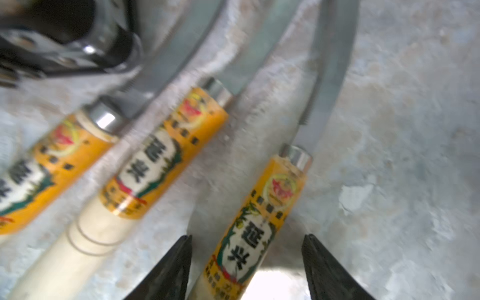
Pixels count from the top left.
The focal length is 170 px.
### I need to point straight at the yellow-orange label located at column 174, row 144. How much left/right, how much up/down? (in cm) Reply in plain English.
3.2 cm to the left and 5.5 cm up in the end effector's frame.

### By how much, and which way, is the orange handle located at column 224, row 279 off to the side of the gripper? (in cm) Answer in a sentence.
It's 1.0 cm to the left.

### Distance from the jaw tips to the yellow-orange label located at column 174, row 144 along the approach axis? (in cm) Tell me briefly.
About 0.6 cm along the axis.

